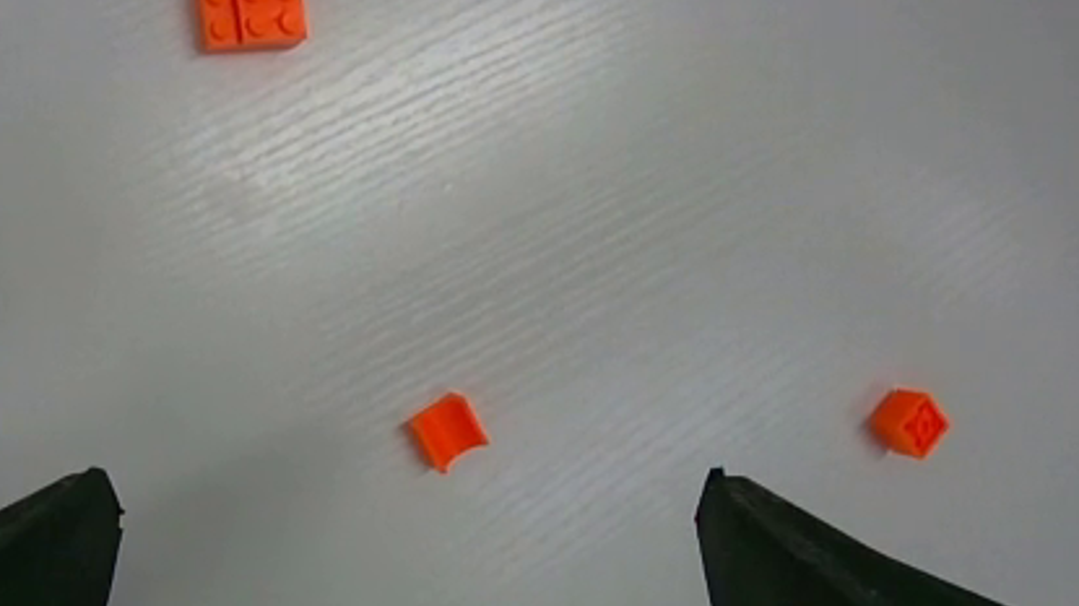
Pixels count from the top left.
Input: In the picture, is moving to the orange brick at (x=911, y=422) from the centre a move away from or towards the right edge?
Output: towards
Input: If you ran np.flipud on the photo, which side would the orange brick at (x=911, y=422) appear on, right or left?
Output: right
